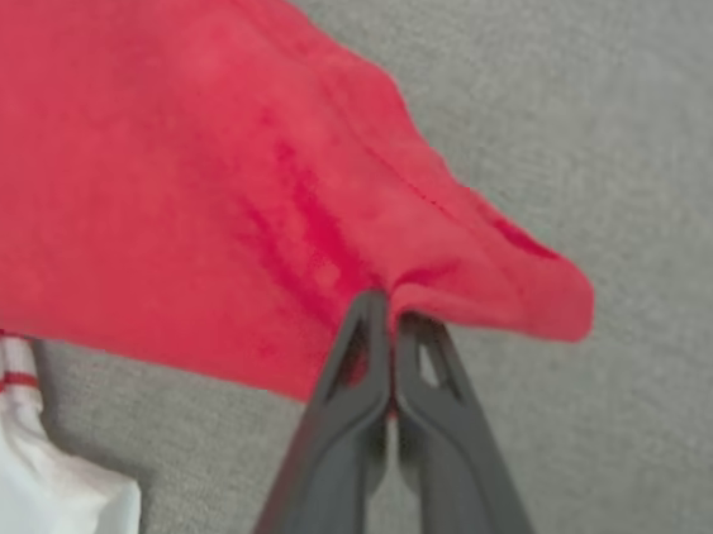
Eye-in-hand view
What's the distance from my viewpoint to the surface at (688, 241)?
approximately 213 mm

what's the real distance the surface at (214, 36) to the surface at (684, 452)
approximately 205 mm

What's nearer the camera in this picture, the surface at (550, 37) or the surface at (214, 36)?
the surface at (214, 36)

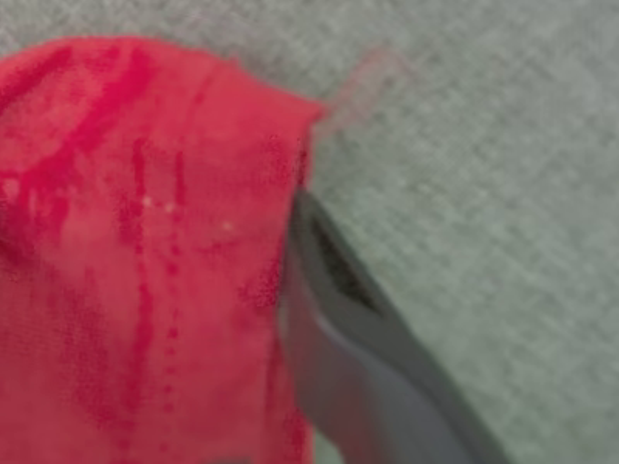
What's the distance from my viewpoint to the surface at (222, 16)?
approximately 90 mm

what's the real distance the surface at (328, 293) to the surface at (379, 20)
approximately 35 mm

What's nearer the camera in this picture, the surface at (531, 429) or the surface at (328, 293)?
the surface at (328, 293)

